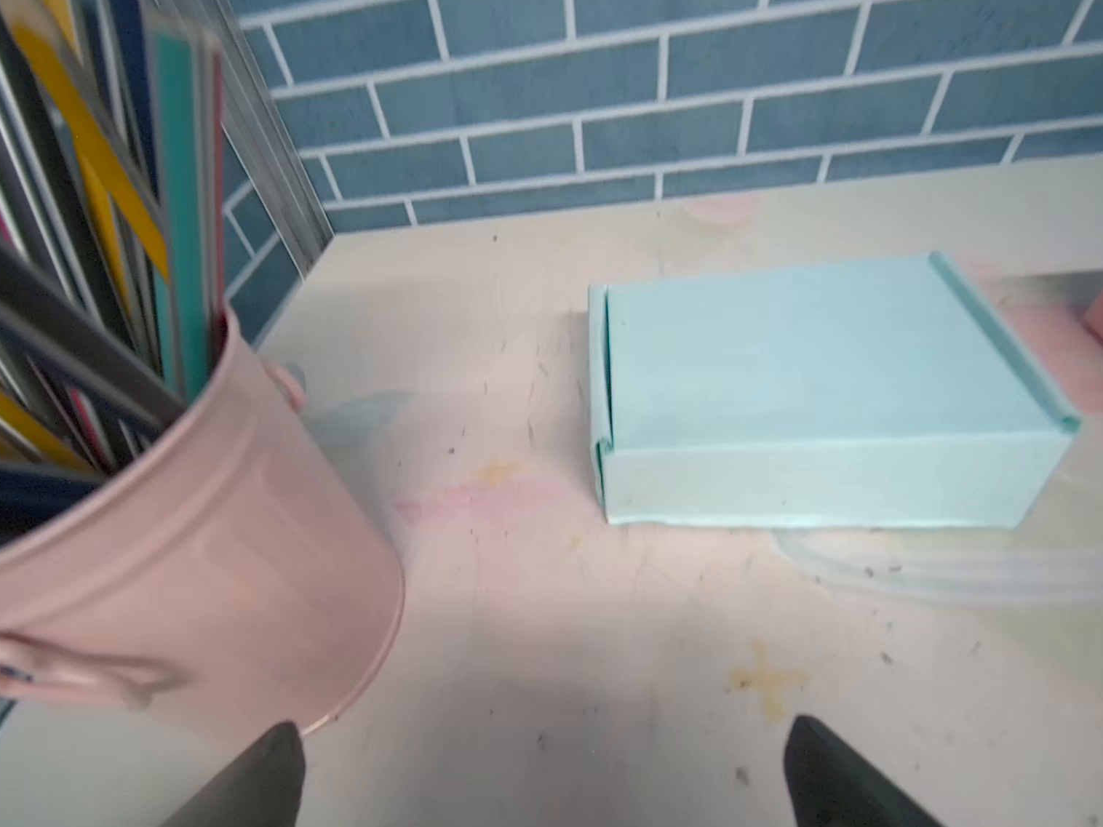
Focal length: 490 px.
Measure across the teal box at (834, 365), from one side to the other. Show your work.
True size ≈ 11.3 cm
Edges: (834, 265), (835, 526)
Size in pixels = √((835 - 834)² + (526 - 265)²) = 261 px
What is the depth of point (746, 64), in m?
0.34
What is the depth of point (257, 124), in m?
0.39
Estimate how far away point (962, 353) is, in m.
0.18
